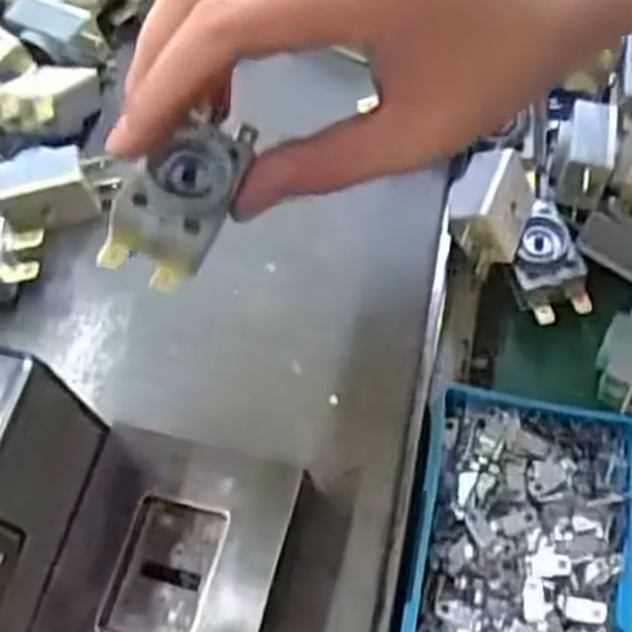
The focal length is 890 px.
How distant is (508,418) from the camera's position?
316 millimetres

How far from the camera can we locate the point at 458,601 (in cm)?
29.9

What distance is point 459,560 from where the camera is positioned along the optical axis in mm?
304

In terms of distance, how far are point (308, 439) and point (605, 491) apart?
0.102 m

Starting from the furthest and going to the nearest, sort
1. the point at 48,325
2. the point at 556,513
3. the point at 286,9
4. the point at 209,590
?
the point at 48,325 → the point at 556,513 → the point at 209,590 → the point at 286,9

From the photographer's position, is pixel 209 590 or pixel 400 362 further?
pixel 400 362

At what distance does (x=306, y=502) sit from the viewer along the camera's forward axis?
301 millimetres

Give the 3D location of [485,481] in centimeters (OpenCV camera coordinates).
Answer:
(5.8, 5.6, 31.1)

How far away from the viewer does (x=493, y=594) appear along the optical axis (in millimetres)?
300

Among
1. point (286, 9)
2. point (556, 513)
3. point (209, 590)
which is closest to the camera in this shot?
point (286, 9)

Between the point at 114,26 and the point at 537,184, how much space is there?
202 mm

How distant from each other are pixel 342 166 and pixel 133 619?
0.149 m

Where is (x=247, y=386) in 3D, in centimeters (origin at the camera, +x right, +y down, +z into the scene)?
(-2.4, 2.5, 32.1)

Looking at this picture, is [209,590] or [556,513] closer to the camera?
[209,590]

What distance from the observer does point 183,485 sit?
28.4cm

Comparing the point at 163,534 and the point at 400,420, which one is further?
the point at 400,420

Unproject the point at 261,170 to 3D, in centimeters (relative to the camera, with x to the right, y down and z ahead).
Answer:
(-1.5, -4.0, 24.5)

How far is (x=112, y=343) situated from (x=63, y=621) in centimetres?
10.1

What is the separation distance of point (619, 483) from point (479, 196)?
111 millimetres

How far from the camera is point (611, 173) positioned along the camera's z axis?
1.100ft

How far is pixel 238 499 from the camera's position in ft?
0.911

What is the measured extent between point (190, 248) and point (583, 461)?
160mm

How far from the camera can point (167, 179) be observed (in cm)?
23.6
